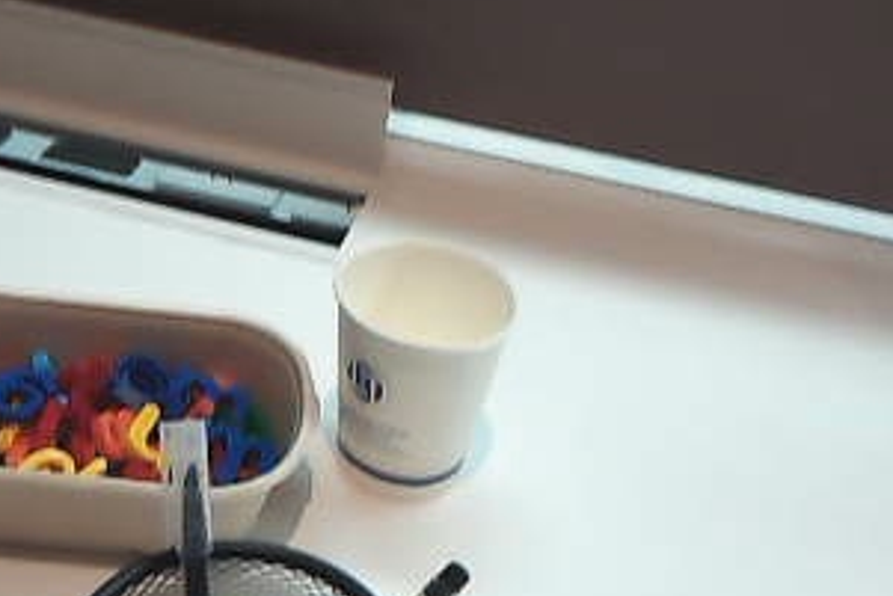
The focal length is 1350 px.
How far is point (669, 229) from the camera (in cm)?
75.7
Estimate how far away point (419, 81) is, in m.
0.780
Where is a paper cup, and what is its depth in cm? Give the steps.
Pixel: (428, 309)
Edge pixels: (425, 244), (425, 481)
Apparent size = 481 - 244 = 237 px
Actual size ≈ 9.5 cm
Distance = focal length × actual size / apparent size = 1350 × 9.5 / 237 = 54.1 cm
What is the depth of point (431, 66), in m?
0.772
